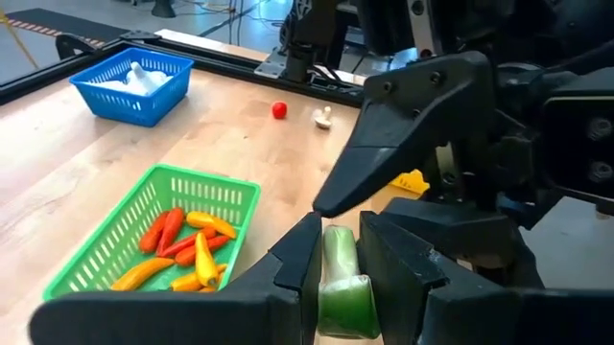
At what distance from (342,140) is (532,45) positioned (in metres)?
0.350

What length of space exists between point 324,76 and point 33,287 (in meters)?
0.535

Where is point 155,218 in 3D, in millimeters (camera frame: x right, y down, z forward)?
(-157, 44, 317)

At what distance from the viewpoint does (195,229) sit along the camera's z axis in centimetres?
32.6

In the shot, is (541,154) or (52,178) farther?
(52,178)

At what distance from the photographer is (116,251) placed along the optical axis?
263 millimetres

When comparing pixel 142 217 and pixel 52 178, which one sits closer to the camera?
pixel 142 217

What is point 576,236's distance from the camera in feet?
5.637

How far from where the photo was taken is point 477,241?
0.139 m

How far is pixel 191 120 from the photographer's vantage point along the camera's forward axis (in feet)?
1.597

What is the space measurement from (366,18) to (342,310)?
0.135 m

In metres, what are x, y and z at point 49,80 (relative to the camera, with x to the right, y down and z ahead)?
(-0.421, -0.155, 0.498)

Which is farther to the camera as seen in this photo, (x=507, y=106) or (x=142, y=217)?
(x=142, y=217)

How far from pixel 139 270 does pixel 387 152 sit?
0.250 m

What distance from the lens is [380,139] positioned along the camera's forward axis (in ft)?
0.418

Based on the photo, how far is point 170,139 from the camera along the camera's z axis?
0.441m

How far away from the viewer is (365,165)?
4.69 inches
